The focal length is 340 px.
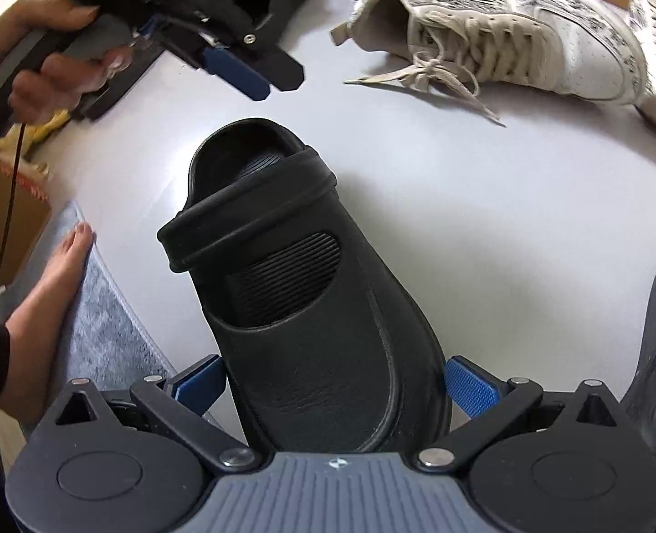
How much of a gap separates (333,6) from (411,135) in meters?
0.34

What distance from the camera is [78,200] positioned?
459 millimetres

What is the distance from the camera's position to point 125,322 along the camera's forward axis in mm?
300

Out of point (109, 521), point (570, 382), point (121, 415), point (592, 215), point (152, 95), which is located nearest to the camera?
point (109, 521)

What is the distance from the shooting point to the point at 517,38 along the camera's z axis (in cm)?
20.1

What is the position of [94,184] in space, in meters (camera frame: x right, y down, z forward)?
(-0.382, -0.138, 0.450)

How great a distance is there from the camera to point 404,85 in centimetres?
30.8

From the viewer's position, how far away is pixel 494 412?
0.07m

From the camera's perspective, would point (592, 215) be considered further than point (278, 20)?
No

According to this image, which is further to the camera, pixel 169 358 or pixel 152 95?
pixel 152 95

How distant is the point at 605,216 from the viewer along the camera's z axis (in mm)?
195

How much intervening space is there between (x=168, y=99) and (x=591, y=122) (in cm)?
57.4

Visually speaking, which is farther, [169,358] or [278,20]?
[278,20]

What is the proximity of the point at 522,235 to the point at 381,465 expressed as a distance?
21.5cm

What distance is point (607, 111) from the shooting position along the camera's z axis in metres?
0.22

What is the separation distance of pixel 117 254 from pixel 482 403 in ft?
1.32

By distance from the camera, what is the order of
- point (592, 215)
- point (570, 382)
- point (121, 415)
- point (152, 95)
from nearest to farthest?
1. point (121, 415)
2. point (570, 382)
3. point (592, 215)
4. point (152, 95)

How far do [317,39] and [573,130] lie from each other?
34.5 centimetres

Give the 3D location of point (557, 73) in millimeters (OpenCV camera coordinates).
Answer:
(193, -169, 207)

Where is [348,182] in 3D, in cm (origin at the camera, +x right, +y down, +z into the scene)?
(1.7, -7.1, 28.3)

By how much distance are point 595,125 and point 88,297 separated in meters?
0.58

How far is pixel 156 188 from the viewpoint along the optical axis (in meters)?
0.37

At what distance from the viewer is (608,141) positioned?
0.21m
